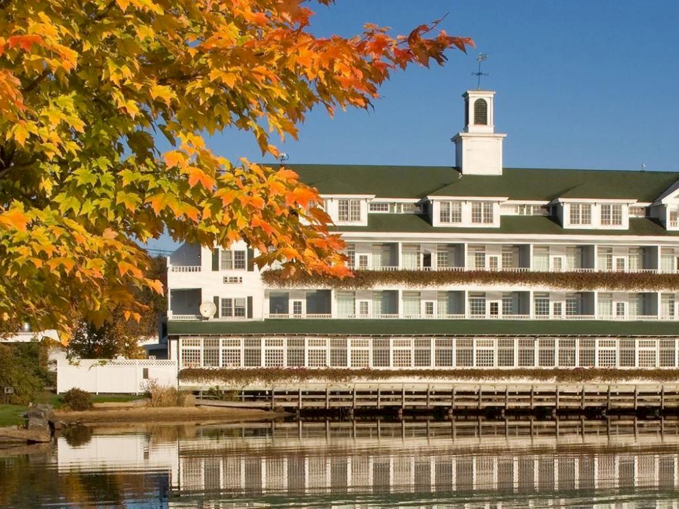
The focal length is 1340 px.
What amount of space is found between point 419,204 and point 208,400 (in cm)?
1785

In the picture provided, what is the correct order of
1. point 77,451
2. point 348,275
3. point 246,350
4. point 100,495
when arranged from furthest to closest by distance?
1. point 246,350
2. point 77,451
3. point 100,495
4. point 348,275

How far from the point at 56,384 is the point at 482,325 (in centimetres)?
2071

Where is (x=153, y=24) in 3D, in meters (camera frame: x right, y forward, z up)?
(-1.56, 11.38, 1.95)

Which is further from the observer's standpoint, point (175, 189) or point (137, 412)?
point (137, 412)

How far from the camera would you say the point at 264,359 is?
64143 millimetres

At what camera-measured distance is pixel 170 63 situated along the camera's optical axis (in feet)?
39.2

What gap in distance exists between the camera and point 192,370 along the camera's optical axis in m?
63.0

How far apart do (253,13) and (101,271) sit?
2.61 meters

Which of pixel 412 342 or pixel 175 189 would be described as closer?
pixel 175 189

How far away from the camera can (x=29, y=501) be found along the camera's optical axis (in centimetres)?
2710

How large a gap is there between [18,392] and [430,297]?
21.3 metres

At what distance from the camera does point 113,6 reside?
1133cm

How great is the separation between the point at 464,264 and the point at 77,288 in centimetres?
5666

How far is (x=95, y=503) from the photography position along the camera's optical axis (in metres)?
26.7

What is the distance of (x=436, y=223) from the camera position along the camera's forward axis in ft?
223

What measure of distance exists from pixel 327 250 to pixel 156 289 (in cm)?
168

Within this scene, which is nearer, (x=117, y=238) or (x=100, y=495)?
(x=117, y=238)

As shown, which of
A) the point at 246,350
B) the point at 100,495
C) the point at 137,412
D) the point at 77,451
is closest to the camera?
the point at 100,495

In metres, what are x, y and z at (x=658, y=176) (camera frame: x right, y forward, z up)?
(17.89, 74.06, 4.38)

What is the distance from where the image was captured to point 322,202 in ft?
40.2

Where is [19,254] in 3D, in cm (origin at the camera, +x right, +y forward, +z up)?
(-253, 1073, 0)

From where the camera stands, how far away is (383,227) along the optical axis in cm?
6741
